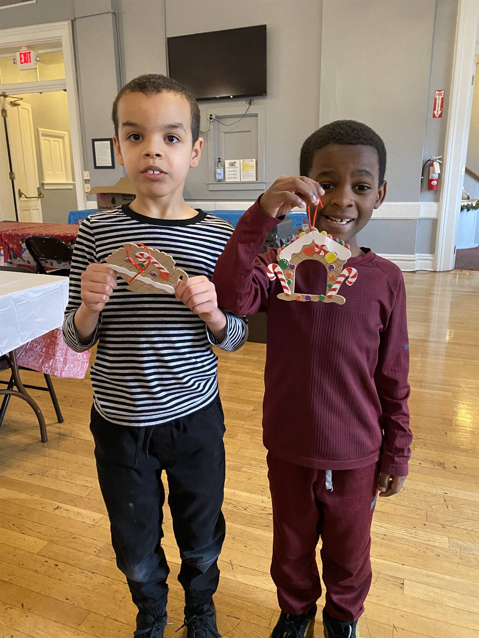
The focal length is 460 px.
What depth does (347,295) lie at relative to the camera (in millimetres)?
826

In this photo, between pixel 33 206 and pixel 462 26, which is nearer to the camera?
pixel 462 26

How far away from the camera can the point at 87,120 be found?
5758 mm

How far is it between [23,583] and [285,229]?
94.6 inches

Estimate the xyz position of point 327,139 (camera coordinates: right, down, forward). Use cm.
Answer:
(15, -31, 79)

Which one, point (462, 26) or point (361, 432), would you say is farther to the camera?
point (462, 26)

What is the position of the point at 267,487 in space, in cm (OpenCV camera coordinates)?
(10, 60, 163)

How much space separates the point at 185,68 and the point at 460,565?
5.62 meters

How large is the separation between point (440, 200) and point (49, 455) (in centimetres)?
470

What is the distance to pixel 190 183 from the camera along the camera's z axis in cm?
575

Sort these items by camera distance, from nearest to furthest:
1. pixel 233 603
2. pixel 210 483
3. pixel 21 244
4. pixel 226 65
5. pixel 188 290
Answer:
1. pixel 188 290
2. pixel 210 483
3. pixel 233 603
4. pixel 21 244
5. pixel 226 65

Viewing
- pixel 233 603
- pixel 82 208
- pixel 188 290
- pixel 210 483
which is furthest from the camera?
pixel 82 208

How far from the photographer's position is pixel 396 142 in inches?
192

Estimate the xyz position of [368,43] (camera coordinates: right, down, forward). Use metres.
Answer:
(1.33, -2.84, 4.70)

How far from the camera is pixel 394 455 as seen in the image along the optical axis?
0.89m

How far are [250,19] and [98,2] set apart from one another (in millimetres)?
1877

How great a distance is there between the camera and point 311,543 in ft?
3.08

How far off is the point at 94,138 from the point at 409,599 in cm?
596

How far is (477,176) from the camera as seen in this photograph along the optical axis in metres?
7.47

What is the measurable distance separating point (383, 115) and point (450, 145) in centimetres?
77

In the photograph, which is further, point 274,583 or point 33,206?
point 33,206

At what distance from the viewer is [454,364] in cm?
273

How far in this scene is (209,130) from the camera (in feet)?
17.9
